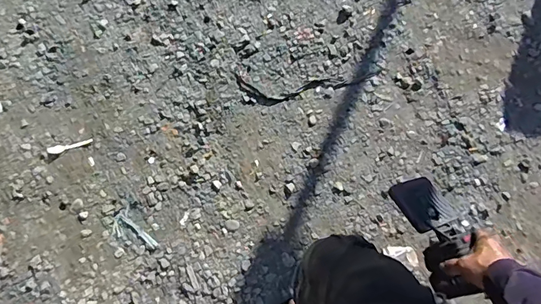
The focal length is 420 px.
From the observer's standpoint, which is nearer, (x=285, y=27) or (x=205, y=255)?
(x=205, y=255)

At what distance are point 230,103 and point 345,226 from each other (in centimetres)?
60.9

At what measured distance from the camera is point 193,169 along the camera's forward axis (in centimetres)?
147.7

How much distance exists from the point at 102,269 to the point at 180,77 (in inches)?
28.54

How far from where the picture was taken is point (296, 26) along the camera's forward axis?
165.0 cm

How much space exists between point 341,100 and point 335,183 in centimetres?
32.1

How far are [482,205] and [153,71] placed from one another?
1300 millimetres

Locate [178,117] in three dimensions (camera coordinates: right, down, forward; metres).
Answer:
(-0.335, -0.126, 1.519)

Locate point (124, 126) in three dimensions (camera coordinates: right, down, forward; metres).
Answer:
(-0.529, -0.093, 1.512)

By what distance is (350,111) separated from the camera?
1.57 meters

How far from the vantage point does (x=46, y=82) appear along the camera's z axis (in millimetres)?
1539

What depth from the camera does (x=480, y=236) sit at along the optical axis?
717 mm

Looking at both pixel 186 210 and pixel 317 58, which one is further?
pixel 317 58

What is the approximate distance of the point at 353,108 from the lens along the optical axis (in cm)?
157.0

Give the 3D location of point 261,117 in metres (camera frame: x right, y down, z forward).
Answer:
(-0.032, -0.128, 1.542)

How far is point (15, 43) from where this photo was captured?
5.191 feet

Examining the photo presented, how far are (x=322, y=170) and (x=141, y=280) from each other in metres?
0.72

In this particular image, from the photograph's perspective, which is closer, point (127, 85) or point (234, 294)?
point (234, 294)

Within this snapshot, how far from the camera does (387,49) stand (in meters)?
1.65

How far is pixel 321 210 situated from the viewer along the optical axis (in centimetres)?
146.9

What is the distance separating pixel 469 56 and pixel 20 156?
1.74m
